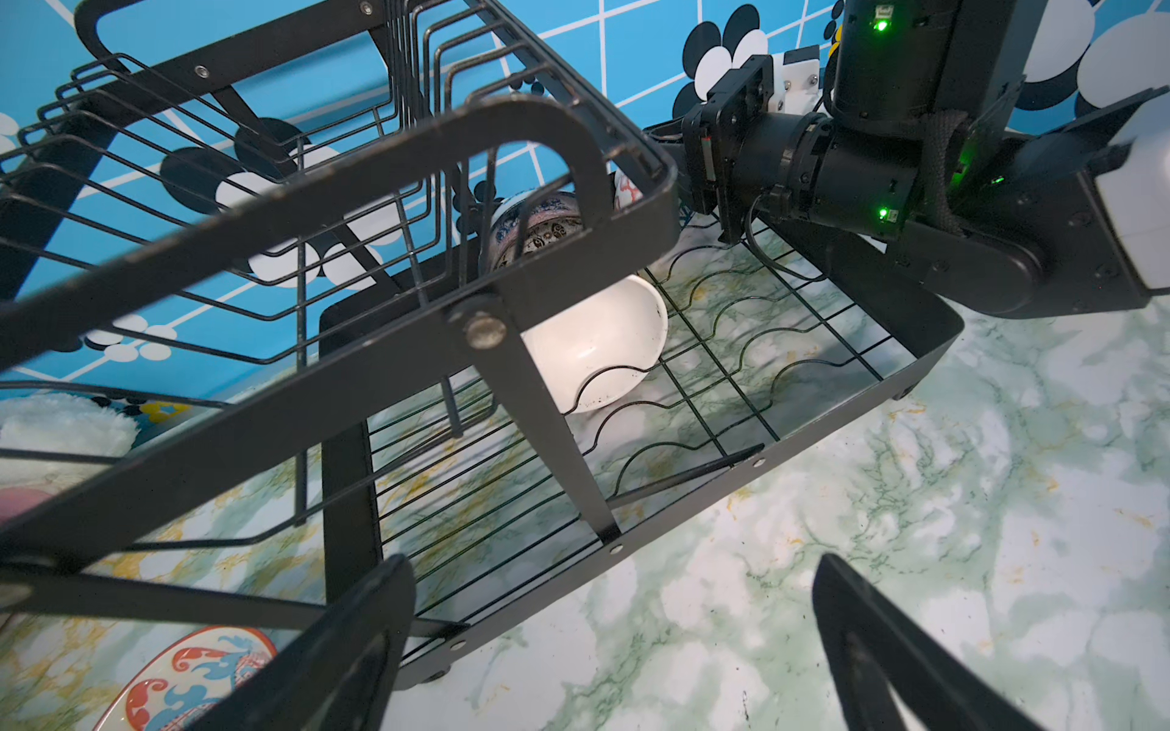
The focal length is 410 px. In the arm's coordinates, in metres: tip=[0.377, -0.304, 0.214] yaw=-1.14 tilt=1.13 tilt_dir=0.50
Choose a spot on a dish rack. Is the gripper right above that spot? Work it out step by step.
Dish rack: pixel (509, 485)
Where the gripper would land: (651, 642)
Error right in the picture ~ -0.103 m
Error up in the picture ~ 0.096 m
Picture right, in the arm's axes = (cos(yaw), sin(yaw)) = (cos(-1.14), sin(-1.14)) = (0.418, -0.909)
Picture up, in the arm's axes = (-sin(yaw), cos(yaw)) = (0.909, 0.418)
Move = error right * picture right + error up * picture up = -0.103 * (0.418, -0.909) + 0.096 * (0.909, 0.418) = (0.044, 0.134) m
Goal = tip + move = (0.377, -0.304) + (0.044, 0.134) = (0.421, -0.170) m
Distance to move = sqrt(0.044**2 + 0.134**2) = 0.141 m
Lined up (within 0.02 m)? 0.141 >= 0.02, so no
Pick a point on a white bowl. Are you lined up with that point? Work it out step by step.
White bowl: pixel (619, 343)
Where the gripper would land: (651, 642)
Error right in the picture ~ -0.010 m
Error up in the picture ~ 0.188 m
Picture right, in the arm's axes = (cos(yaw), sin(yaw)) = (cos(-1.14), sin(-1.14)) = (0.418, -0.909)
Picture up, in the arm's axes = (-sin(yaw), cos(yaw)) = (0.909, 0.418)
Move = error right * picture right + error up * picture up = -0.010 * (0.418, -0.909) + 0.188 * (0.909, 0.418) = (0.167, 0.088) m
Goal = tip + move = (0.377, -0.304) + (0.167, 0.088) = (0.544, -0.216) m
Distance to move = sqrt(0.167**2 + 0.088**2) = 0.189 m
Lined up (within 0.02 m)? 0.189 >= 0.02, so no
